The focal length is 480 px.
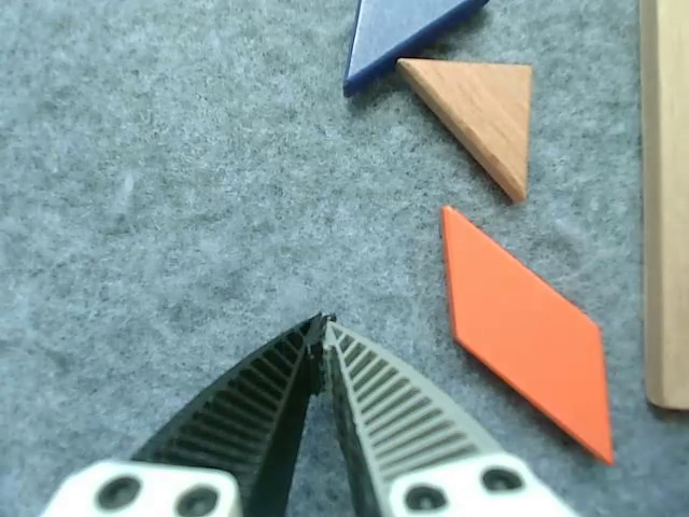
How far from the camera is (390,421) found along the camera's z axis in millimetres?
90

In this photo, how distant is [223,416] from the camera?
0.303 feet

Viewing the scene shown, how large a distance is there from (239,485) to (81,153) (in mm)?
106

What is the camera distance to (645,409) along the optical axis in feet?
0.416

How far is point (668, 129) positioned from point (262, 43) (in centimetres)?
11.0

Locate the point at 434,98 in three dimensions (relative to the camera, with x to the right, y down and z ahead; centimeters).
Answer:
(2.3, -4.1, 12.5)

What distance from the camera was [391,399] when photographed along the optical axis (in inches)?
3.78

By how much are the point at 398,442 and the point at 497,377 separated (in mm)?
53

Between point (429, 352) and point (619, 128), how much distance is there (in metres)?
0.079

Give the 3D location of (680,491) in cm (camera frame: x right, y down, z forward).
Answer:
(8.7, 6.0, 12.5)

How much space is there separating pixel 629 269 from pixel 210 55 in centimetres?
12.8

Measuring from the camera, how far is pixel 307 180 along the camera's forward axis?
134mm

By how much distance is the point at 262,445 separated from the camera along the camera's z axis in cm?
8.6

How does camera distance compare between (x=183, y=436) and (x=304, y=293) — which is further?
(x=304, y=293)

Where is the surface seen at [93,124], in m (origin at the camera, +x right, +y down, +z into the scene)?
(-0.071, -0.038, 0.138)

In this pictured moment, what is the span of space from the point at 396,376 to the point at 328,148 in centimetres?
6.6

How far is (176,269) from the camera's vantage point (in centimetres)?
13.5

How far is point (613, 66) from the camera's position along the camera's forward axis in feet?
0.433

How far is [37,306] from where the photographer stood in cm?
13.6

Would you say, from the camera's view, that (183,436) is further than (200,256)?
No

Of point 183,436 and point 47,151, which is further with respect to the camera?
point 47,151
